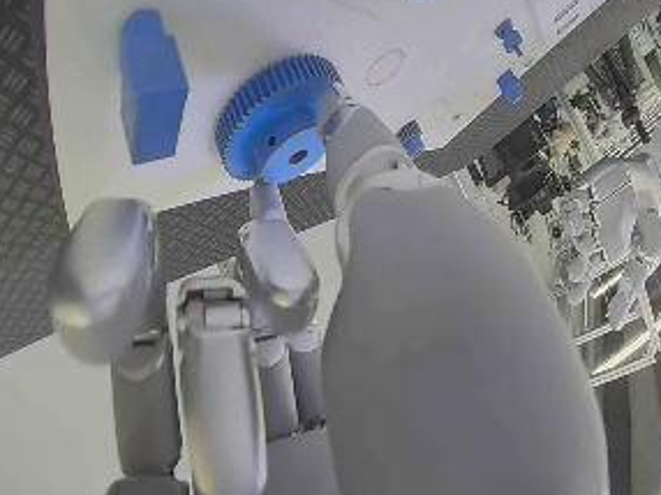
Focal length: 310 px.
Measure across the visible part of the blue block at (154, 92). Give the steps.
Actual size ~ 3.0 cm
Edge pixels: (154, 10), (154, 160)
Size in pixels = 160 - 10 = 150 px
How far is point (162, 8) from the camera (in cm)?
6.2
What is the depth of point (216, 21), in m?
0.077
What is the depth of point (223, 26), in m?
0.080
